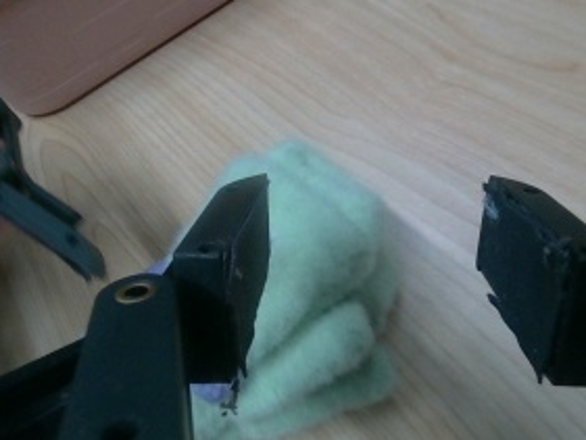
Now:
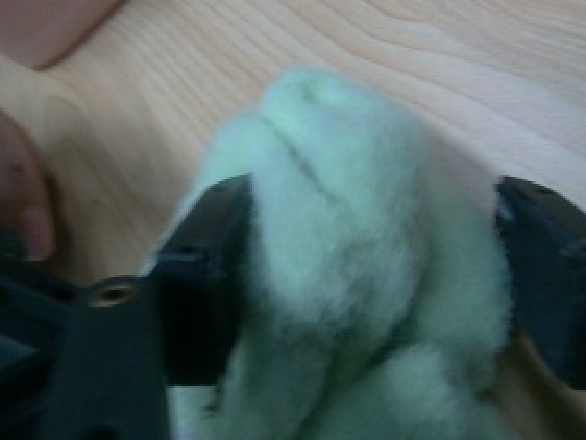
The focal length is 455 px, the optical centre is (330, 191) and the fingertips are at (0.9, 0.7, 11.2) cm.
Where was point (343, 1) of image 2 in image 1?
[298, 98]
